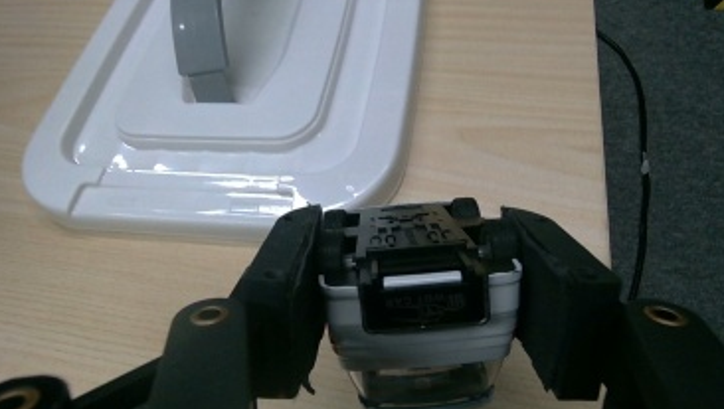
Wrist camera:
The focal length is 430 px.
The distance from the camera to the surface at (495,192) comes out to 16.5 centimeters.
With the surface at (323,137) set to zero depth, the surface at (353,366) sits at -9.8 centimeters.
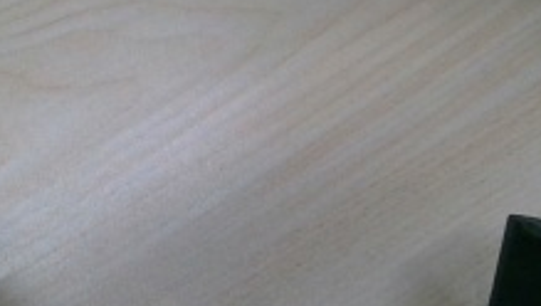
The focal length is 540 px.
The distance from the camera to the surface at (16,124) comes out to 10.9 centimeters.
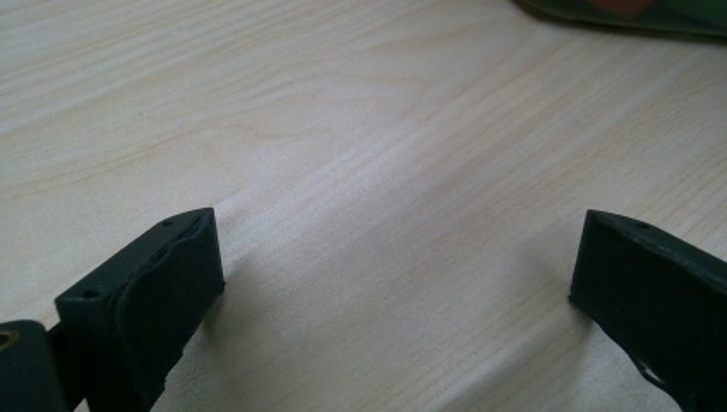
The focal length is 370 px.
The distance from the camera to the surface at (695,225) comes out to 10.4 centimeters.
